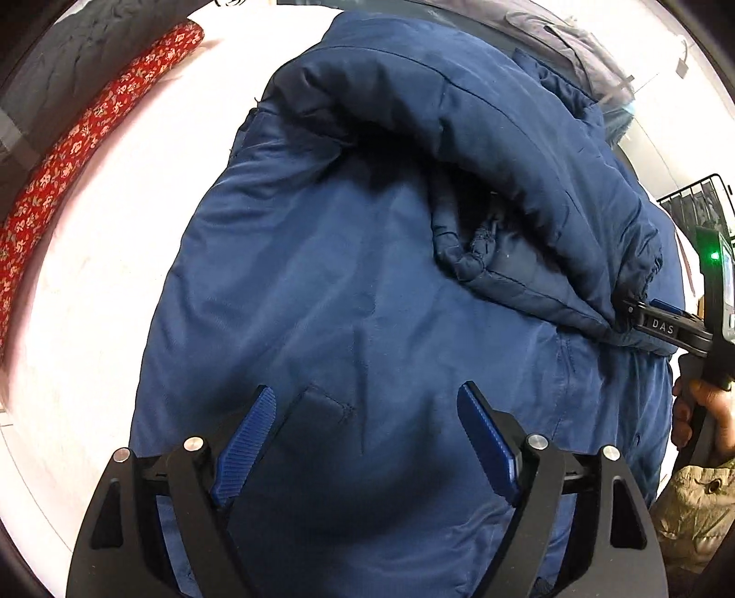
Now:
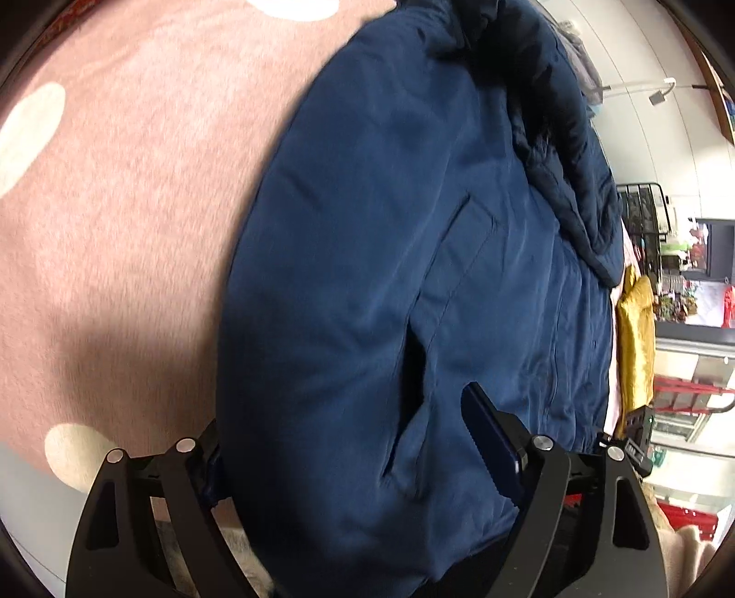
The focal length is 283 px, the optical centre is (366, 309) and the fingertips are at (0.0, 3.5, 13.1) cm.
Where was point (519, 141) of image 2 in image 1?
[441, 250]
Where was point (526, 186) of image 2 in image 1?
[459, 312]
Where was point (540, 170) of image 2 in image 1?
[485, 280]
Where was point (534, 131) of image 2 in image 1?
[478, 219]
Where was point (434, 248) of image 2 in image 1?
[260, 448]
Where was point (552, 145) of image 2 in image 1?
[510, 230]
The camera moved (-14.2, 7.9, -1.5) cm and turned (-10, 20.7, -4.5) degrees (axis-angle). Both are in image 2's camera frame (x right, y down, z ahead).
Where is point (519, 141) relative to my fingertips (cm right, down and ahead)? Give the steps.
In image 1: (441, 250)
Lens distortion: too large to triangulate
Depth by eye ~ 18.5 cm
Right of the camera ~ 13.1 cm
Down from the camera ~ -14.4 cm
Offset = (right, down, depth) - fingertips = (13.1, -14.4, 18.5) - (0.0, 3.5, 13.1) = (13.1, -17.9, 5.4) cm
If I closed now, would that point be between the fingertips? no
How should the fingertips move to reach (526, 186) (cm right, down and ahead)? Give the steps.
In image 1: (459, 312)
Lens distortion: too large to triangulate
Depth by eye ~ 19.7 cm
Right of the camera ~ 13.6 cm
Down from the camera ~ -10.4 cm
Offset = (right, down, depth) - fingertips = (13.6, -10.4, 19.7) - (0.0, 3.5, 13.1) = (13.6, -13.9, 6.6) cm
If I closed now, would that point be between the fingertips? no
